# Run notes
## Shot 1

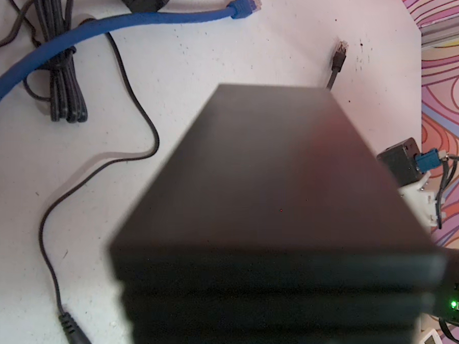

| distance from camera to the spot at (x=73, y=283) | 7.4 inches |
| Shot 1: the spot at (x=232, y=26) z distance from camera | 11.3 inches |
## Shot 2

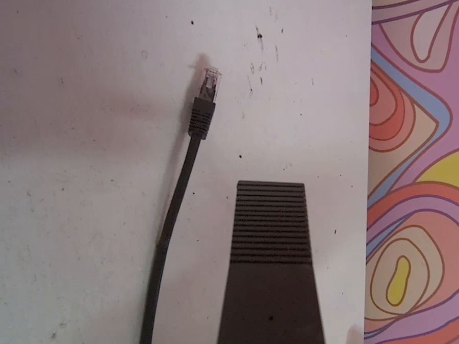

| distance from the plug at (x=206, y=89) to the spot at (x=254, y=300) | 6.6 inches |
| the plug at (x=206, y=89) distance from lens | 8.9 inches |
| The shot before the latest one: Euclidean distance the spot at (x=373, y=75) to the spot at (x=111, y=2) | 16.0 inches |
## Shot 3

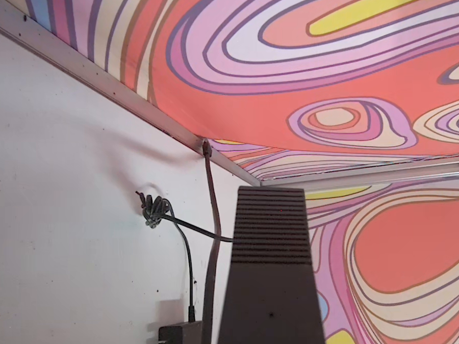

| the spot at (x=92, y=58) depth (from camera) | 12.9 inches |
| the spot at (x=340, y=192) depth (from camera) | 28.5 inches |
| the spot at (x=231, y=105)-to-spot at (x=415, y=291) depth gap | 7.3 inches |
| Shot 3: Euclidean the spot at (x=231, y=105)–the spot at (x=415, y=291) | 19.7 inches |
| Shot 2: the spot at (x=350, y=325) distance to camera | 20.0 inches |
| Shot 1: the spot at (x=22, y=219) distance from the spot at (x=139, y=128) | 3.1 inches |
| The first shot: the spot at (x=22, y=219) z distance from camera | 6.9 inches |
